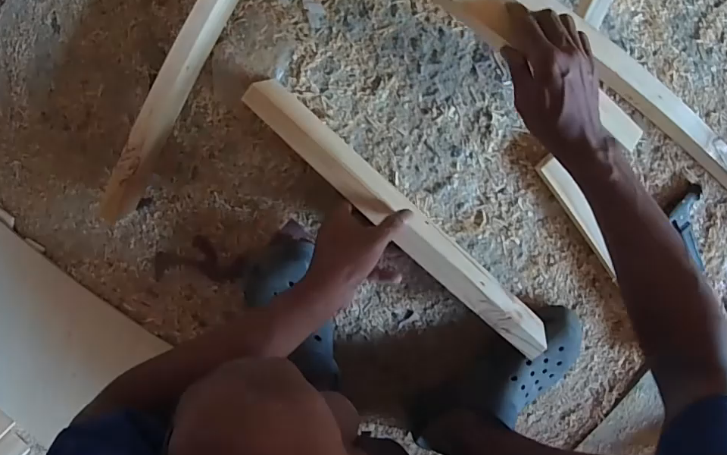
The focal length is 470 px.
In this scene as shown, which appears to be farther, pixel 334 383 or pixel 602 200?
pixel 334 383

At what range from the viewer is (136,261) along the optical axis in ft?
2.130

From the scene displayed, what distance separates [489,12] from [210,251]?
0.470 m

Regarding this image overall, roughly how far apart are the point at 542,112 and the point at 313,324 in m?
0.292

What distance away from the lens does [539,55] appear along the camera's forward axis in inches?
14.77

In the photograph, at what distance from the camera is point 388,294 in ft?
2.061

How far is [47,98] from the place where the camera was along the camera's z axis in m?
0.595

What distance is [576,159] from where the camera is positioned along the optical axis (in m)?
0.384

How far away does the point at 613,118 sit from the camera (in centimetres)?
43.2

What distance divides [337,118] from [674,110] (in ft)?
1.452

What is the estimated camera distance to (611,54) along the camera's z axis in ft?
1.500

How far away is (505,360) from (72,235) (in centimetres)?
68.7

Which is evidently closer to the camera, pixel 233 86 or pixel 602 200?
pixel 602 200

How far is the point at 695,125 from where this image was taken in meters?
0.486

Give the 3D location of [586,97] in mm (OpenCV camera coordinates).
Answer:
(207, -111, 380)

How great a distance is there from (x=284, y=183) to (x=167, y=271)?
23.0cm

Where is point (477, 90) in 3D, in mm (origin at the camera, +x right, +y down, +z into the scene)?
(145, -168, 553)

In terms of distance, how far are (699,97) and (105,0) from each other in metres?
0.906

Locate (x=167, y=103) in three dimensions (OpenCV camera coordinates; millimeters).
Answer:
(-237, -144, 510)

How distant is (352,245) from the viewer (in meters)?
0.472
